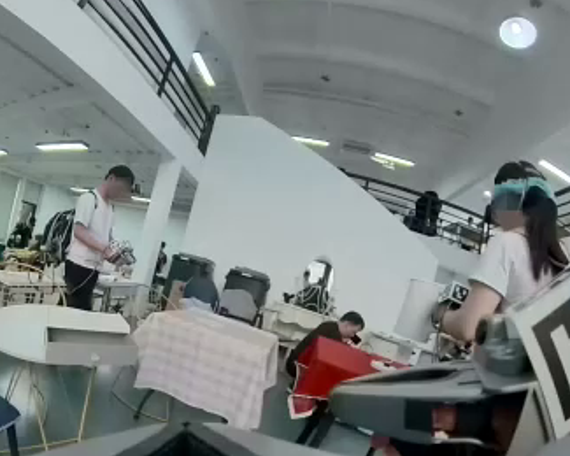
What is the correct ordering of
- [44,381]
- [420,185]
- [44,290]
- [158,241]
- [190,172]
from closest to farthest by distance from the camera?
[44,381] < [44,290] < [158,241] < [190,172] < [420,185]

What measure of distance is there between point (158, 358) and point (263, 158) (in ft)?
12.785

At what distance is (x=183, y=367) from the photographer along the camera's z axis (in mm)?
1076

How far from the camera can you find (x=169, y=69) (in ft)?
10.498

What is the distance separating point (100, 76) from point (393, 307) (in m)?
4.687

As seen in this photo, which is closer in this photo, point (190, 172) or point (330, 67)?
point (190, 172)

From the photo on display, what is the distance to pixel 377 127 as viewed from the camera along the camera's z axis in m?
7.690

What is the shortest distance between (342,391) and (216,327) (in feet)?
4.333

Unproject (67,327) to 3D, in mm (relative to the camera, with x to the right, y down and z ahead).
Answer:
(-532, 232, 475)

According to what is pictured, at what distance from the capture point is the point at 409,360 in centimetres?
347.7

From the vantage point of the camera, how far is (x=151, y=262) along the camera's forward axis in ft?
11.002

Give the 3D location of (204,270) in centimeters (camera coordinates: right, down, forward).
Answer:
(-108.6, 57.3, 351.3)

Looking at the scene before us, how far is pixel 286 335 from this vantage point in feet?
11.522

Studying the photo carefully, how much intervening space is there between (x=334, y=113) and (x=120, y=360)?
8.018 metres

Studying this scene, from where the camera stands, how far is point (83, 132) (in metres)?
3.382

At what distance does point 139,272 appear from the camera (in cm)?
323.2

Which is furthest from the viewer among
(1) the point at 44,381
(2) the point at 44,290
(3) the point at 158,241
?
(3) the point at 158,241

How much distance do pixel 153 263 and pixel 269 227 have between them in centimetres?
187.3

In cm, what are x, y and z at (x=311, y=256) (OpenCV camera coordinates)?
(40.6, 43.2, 421.2)

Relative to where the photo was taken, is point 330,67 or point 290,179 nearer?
point 290,179

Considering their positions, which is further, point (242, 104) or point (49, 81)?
point (242, 104)

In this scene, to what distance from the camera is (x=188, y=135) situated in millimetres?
3878

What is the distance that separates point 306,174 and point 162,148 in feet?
7.388
